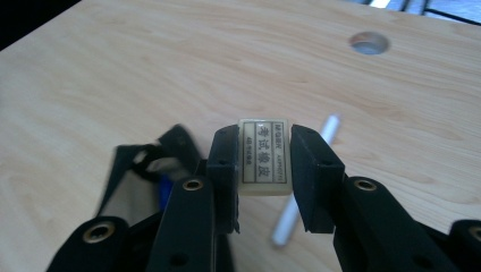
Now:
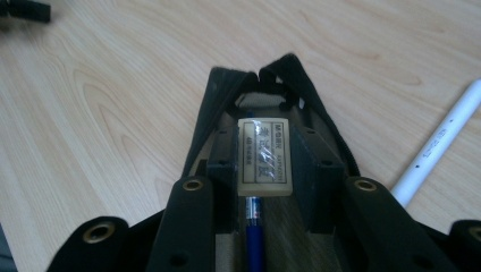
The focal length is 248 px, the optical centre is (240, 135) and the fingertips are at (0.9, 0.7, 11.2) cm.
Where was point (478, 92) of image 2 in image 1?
[332, 123]
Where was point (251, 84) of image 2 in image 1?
[156, 152]
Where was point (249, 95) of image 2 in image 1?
[162, 160]
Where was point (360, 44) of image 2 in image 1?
[249, 101]
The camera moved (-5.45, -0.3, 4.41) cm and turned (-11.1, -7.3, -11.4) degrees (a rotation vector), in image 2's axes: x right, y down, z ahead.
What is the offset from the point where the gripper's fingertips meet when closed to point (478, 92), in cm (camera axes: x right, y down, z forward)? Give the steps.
Match in image 1: (332, 123)
Lens distortion: small
With the camera's turn undone = (332, 123) rotated by (11.1, 7.3, 11.4) degrees = (378, 95)
Disparity in x = 378 − 478 = -100 px
Pixels from centre = 378 − 240 = 138 px
Depth = (focal length × move right − pixels from centre × move ahead) / disparity = (248 × (-5.45) − 138 × 4.41) / (-100) = (-1351.6 − 608.58) / (-100) = -1960.18 / (-100) = 19.6 cm
Right of the camera ≈ 19.0 cm
Down from the camera ≈ -3.5 cm
Offset = (right, down, depth) − fingertips = (19.0, -3.5, 19.6) − (0.9, 0.7, 11.2) = (18.1, -4.2, 8.4) cm
Between the fingers? no
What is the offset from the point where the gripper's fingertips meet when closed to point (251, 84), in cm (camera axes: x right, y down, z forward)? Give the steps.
Match in image 1: (156, 152)
Lens distortion: small
With the camera's turn undone = (156, 152) rotated by (11.1, 7.3, 11.4) degrees = (192, 91)
Disparity in x = 192 − 251 = -59 px
Pixels from centre = 192 − 240 = -48 px
Depth = (focal length × move right − pixels from centre × move ahead) / disparity = (248 × (-5.45) − (-48) × 4.41) / (-59) = (-1351.6 − (-211.68)) / (-59) = -1139.92 / (-59) = 19.3 cm
Right of the camera = (x − centre x) × depth / focal length = (251 − 240) × 19.3 / 248 = 0.9 cm
Down from the camera = (y − centre y) × depth / focal length = (84 − 135) × 19.3 / 248 = -4.0 cm
Offset = (right, down, depth) − fingertips = (0.9, -4.0, 19.3) − (0.9, 0.7, 11.2) = (0.0, -4.7, 8.1) cm
Between the fingers? no
